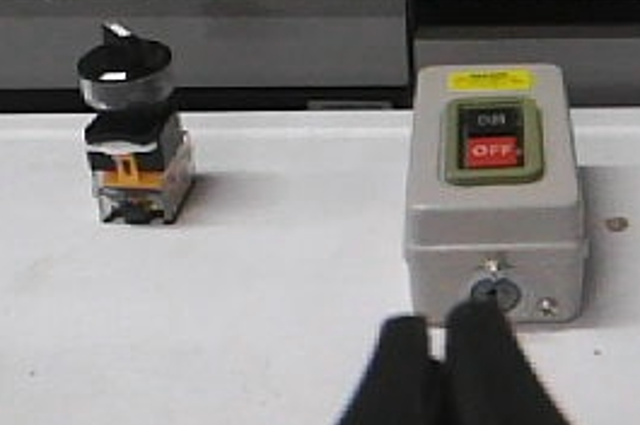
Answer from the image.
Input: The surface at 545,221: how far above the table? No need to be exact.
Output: 4 cm.
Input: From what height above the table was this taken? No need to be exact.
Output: 26 cm.
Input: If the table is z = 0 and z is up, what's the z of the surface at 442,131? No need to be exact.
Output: 5 cm.
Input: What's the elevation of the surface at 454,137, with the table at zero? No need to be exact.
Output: 5 cm.
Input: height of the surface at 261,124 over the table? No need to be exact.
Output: 0 cm.
